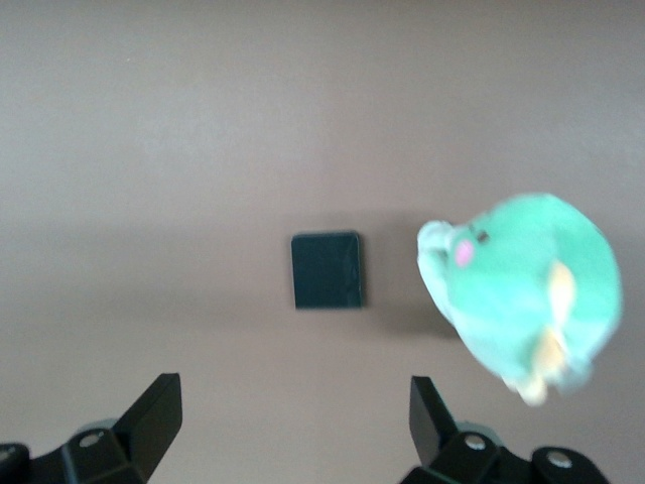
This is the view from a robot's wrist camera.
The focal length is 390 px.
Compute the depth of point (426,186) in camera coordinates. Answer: approximately 394 millimetres
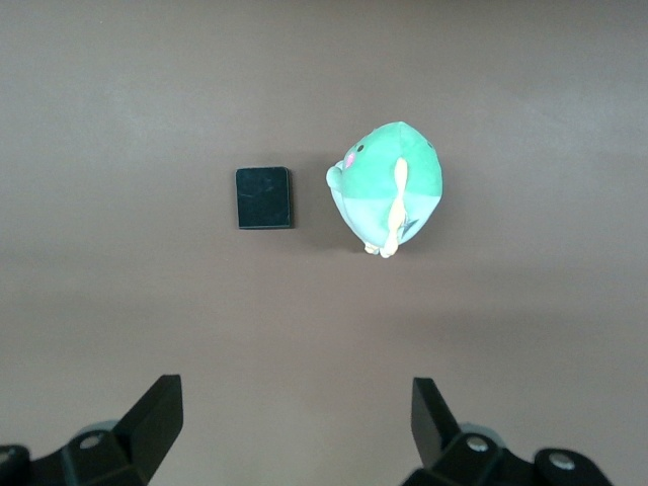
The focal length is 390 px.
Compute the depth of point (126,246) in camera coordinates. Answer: approximately 565 millimetres
